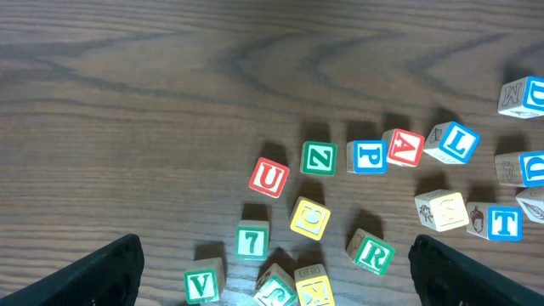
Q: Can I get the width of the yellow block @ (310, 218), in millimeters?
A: Maybe 33 millimeters.
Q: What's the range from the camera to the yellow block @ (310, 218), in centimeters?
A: The yellow block @ (310, 218) sits about 25.4 centimeters away.
